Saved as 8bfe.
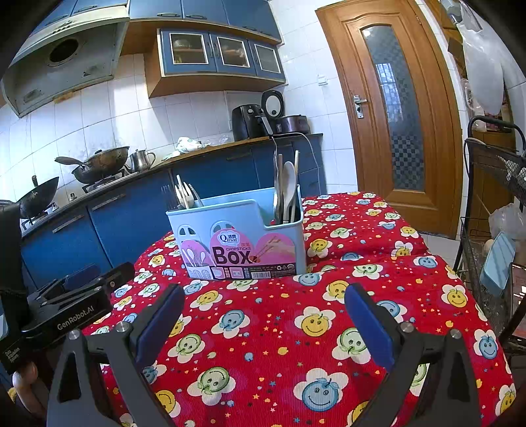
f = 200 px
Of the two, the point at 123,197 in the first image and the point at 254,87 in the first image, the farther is the point at 254,87 in the first image.
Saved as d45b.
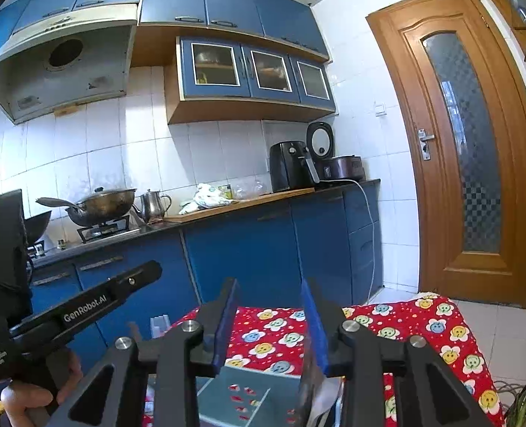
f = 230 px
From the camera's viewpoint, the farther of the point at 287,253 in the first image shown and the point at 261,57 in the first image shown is the point at 261,57 in the first image shown.
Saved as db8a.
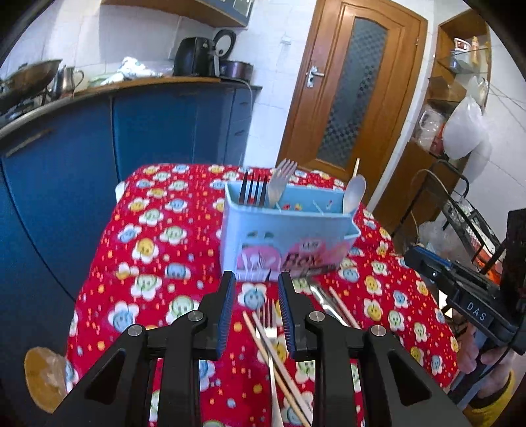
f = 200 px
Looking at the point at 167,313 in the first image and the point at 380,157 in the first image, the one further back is the point at 380,157 in the first image.
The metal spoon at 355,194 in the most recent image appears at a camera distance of 10.7 inches.
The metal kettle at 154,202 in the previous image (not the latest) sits 40.3 inches from the camera.
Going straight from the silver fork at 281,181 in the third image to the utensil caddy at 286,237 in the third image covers 2.8 inches.
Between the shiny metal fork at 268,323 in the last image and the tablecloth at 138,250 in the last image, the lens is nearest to the shiny metal fork.
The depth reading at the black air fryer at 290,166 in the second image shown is 47.9 inches.
